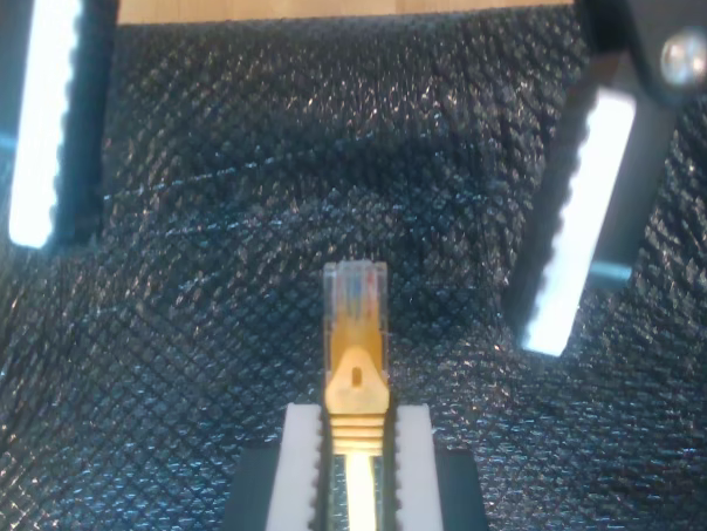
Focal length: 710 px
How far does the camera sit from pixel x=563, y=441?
The camera is 40.6 cm from pixel x=563, y=441.
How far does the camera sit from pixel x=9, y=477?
The camera is 41.4 cm from pixel x=9, y=477.
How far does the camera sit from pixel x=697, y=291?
The camera is 42.2 cm from pixel x=697, y=291.
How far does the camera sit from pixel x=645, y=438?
The camera is 40.5 cm from pixel x=645, y=438.
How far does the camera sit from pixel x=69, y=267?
The camera is 43.7 cm from pixel x=69, y=267.
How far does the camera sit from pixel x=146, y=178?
The camera is 44.3 cm from pixel x=146, y=178.
